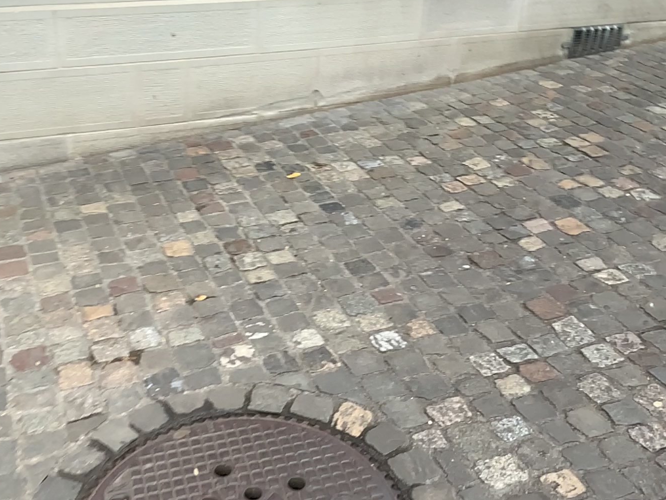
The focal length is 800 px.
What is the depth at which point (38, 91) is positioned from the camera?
10.5ft

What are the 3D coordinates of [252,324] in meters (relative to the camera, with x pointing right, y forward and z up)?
(-0.24, 2.34, -0.22)

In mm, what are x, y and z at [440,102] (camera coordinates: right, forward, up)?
(525, 3982, 721)

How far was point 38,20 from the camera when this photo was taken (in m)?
3.09

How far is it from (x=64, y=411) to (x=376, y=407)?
2.57ft

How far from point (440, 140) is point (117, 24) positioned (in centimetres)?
146

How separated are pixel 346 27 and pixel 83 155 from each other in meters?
1.37

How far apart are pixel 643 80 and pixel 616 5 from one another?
53 centimetres

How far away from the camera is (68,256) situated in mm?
2650

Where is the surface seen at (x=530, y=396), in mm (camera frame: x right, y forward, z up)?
(505, 2082, -374)

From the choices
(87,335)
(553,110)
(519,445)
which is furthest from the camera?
(553,110)

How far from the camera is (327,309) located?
95.1 inches

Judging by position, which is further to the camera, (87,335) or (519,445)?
(87,335)

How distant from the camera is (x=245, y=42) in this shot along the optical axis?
357cm

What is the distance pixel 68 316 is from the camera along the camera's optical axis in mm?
2335

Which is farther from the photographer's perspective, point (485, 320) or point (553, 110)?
point (553, 110)

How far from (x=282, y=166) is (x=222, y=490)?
1.77 metres

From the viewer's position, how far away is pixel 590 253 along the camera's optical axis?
108 inches

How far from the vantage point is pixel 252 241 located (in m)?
2.77

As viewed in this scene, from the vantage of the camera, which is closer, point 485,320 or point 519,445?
point 519,445

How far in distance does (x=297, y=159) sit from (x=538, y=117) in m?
1.21

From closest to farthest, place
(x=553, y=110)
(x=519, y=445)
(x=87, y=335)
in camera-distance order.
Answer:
(x=519, y=445)
(x=87, y=335)
(x=553, y=110)

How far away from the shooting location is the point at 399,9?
3893 mm
